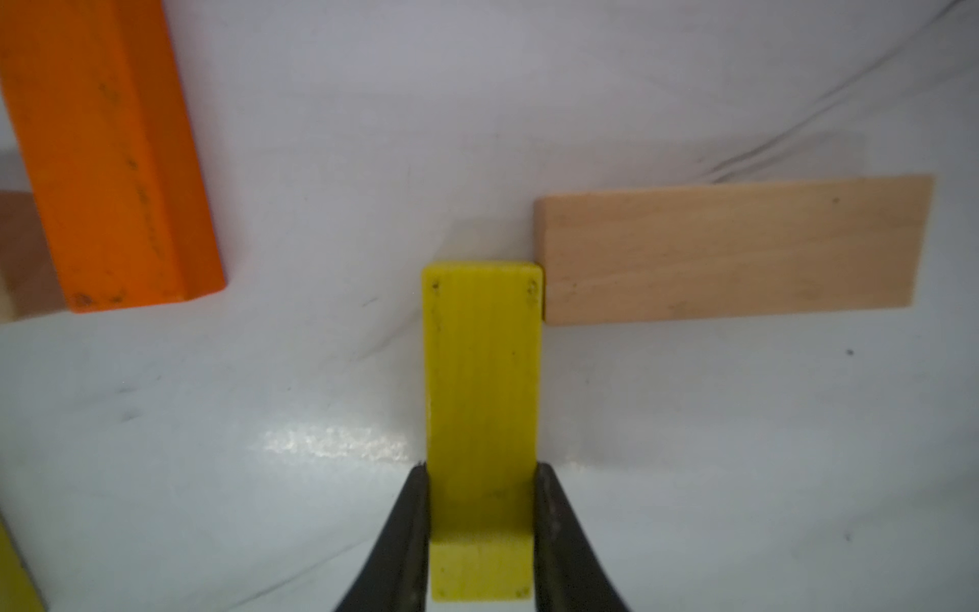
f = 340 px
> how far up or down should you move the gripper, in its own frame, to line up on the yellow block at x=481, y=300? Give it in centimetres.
up 5.2
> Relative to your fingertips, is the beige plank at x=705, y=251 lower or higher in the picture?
Higher.
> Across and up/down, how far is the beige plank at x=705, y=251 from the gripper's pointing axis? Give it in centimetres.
right 5.2; up 6.1
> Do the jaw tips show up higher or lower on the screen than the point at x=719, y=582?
Higher.
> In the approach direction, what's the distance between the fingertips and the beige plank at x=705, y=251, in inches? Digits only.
0.5
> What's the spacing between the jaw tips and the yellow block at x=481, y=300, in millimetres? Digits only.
52
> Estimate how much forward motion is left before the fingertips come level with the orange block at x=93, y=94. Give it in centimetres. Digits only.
1.6
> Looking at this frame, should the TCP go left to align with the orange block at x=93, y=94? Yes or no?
Yes.
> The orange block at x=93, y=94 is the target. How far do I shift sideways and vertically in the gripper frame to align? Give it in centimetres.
left 8.0; up 9.1
